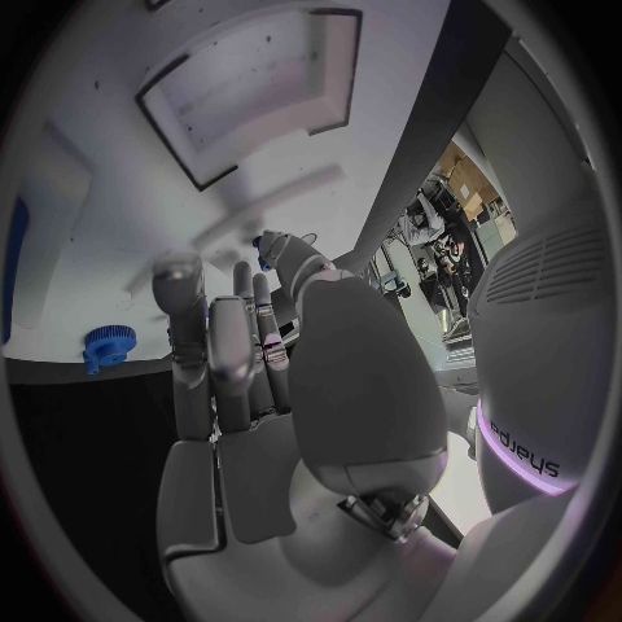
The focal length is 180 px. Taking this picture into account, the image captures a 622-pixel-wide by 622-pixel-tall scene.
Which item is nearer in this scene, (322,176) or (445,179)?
(322,176)

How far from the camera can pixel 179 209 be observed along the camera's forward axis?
0.238 feet

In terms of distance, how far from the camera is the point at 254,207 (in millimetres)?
102

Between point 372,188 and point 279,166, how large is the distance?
0.101 m

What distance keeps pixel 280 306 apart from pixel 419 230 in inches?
98.97

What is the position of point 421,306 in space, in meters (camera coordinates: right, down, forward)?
(2.356, -0.059, 3.105)

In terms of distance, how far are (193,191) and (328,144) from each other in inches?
3.02

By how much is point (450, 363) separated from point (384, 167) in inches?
177.27

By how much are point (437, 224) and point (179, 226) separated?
8.530 ft

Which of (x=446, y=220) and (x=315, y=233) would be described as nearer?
(x=315, y=233)

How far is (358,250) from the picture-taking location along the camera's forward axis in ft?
0.975

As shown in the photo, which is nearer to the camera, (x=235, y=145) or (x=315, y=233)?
(x=235, y=145)

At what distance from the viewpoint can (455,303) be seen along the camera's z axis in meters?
2.619

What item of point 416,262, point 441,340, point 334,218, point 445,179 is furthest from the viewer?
point 441,340

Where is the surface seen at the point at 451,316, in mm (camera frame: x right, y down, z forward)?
(2973, 110, 2842)

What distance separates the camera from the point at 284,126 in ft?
0.169

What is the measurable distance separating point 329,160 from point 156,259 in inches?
4.89

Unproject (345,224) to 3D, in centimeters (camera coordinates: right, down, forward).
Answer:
(4.3, -7.6, 18.2)

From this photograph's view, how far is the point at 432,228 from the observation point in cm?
192.9

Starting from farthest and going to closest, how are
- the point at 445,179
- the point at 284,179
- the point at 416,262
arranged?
the point at 416,262 → the point at 445,179 → the point at 284,179

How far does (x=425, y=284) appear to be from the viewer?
291.6 centimetres

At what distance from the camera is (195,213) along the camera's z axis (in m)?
0.081

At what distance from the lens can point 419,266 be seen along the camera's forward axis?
264.0 centimetres
